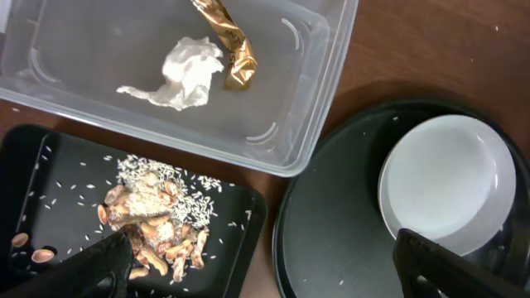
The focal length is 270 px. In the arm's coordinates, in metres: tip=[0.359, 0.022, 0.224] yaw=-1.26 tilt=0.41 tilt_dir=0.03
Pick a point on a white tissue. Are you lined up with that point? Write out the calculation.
White tissue: pixel (192, 63)
Spot straight below the gripper: (242, 165)
Error right in the picture ≈ -0.051 m
Error up in the picture ≈ 0.108 m
Picture right, in the arm's axes = (cos(yaw), sin(yaw)) = (cos(-1.26), sin(-1.26)) = (0.306, -0.952)
Picture up, in the arm's axes = (-sin(yaw), cos(yaw)) = (0.952, 0.306)
Move = error right × picture right + error up × picture up = -0.051 × (0.306, -0.952) + 0.108 × (0.952, 0.306) = (0.087, 0.082) m
New position = tip + move = (0.359, 0.022) + (0.087, 0.082) = (0.446, 0.104) m
Length of the move = √(0.087² + 0.082²) = 0.120 m
Lined up (within 0.02 m)? 0.120 ≥ 0.02, so no
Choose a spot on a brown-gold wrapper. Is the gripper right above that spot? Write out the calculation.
Brown-gold wrapper: pixel (242, 59)
Spot straight below the gripper: (242, 165)
Error right in the picture ≈ -0.001 m
Error up in the picture ≈ 0.118 m
Picture right, in the arm's axes = (cos(yaw), sin(yaw)) = (cos(-1.26), sin(-1.26)) = (0.306, -0.952)
Picture up, in the arm's axes = (-sin(yaw), cos(yaw)) = (0.952, 0.306)
Move = error right × picture right + error up × picture up = -0.001 × (0.306, -0.952) + 0.118 × (0.952, 0.306) = (0.112, 0.037) m
New position = tip + move = (0.359, 0.022) + (0.112, 0.037) = (0.471, 0.059) m
Length of the move = √(0.112² + 0.037²) = 0.118 m
Lined up (within 0.02 m)? 0.118 ≥ 0.02, so no
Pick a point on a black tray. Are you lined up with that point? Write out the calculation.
Black tray: pixel (58, 226)
Spot straight below the gripper: (242, 165)
Error right in the picture ≈ -0.212 m
Error up in the picture ≈ -0.069 m
Picture right, in the arm's axes = (cos(yaw), sin(yaw)) = (cos(-1.26), sin(-1.26)) = (0.306, -0.952)
Picture up, in the arm's axes = (-sin(yaw), cos(yaw)) = (0.952, 0.306)
Move = error right × picture right + error up × picture up = -0.212 × (0.306, -0.952) + (-0.069) × (0.952, 0.306) = (-0.131, 0.181) m
New position = tip + move = (0.359, 0.022) + (-0.131, 0.181) = (0.228, 0.203) m
Length of the move = √((-0.131)² + 0.181²) = 0.223 m
Lined up (within 0.02 m)? 0.223 ≥ 0.02, so no
